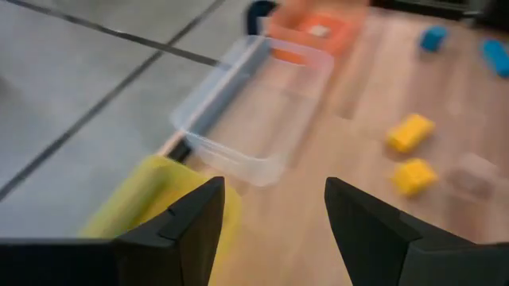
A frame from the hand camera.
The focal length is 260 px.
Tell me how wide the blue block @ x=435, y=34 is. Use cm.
3.2
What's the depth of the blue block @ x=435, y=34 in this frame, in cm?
43.8
